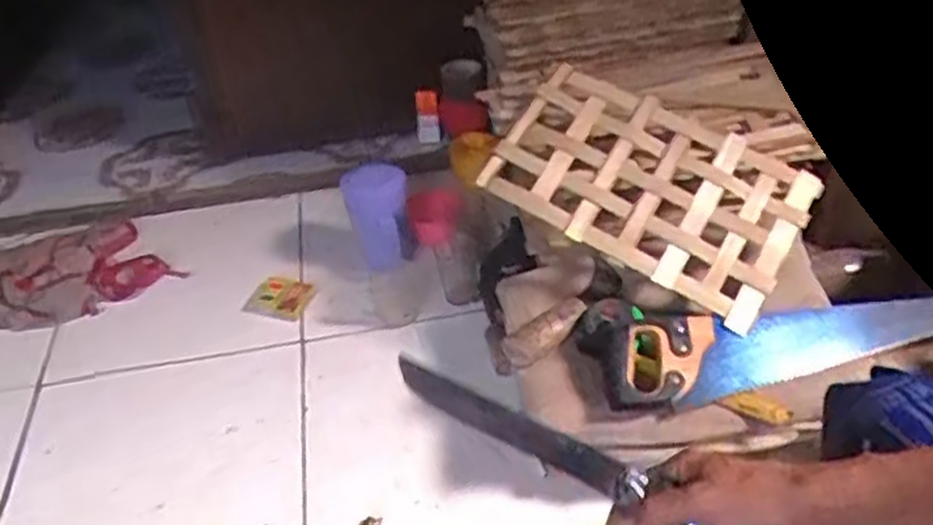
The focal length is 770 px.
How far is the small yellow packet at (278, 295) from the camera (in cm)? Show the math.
Opposite edges: (242, 310), (315, 288)
Actual size ≈ 12.6 cm
Size in pixels = √((315 − 242)² + (310 − 288)²) = 76 px
Depth = focal length × actual size / size in pixels = 770 × 12.6 / 76 = 127.7 cm
